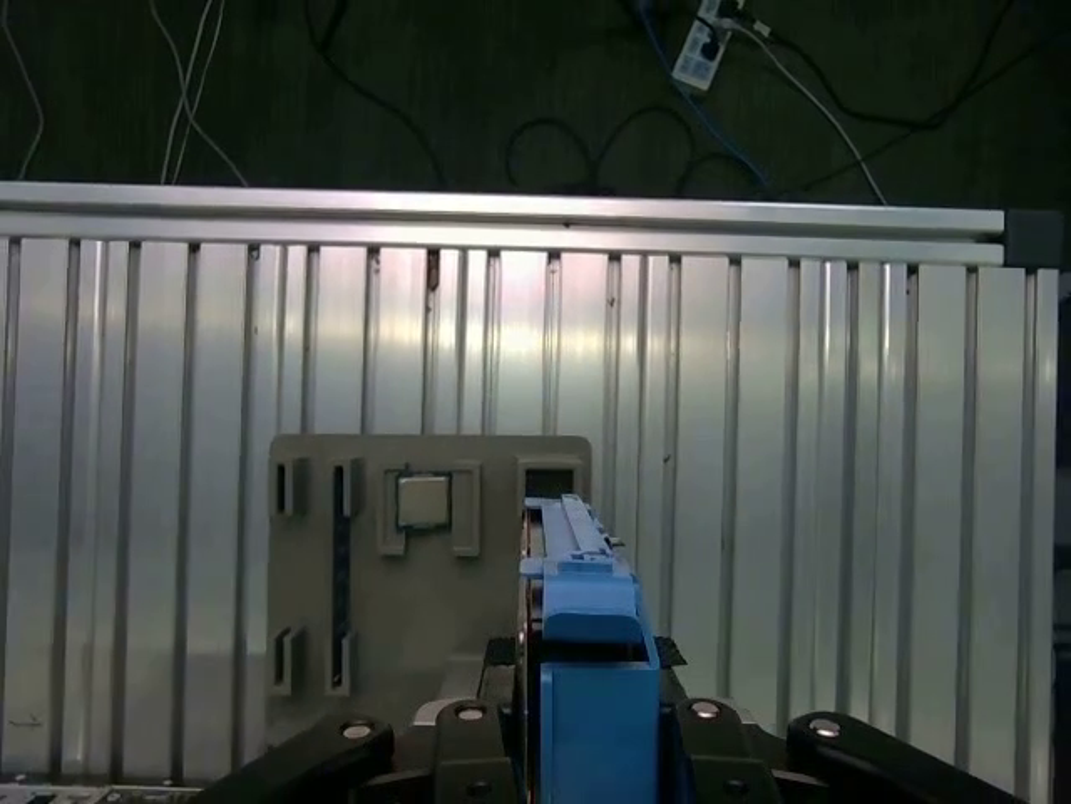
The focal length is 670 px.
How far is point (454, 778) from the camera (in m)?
0.095
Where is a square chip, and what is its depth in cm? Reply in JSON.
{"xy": [420, 499], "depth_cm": 41.7}
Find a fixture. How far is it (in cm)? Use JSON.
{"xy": [317, 553], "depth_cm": 42.6}
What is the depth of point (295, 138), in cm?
128.9
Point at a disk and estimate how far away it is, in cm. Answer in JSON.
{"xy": [586, 670], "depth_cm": 12.3}
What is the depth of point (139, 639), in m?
0.434
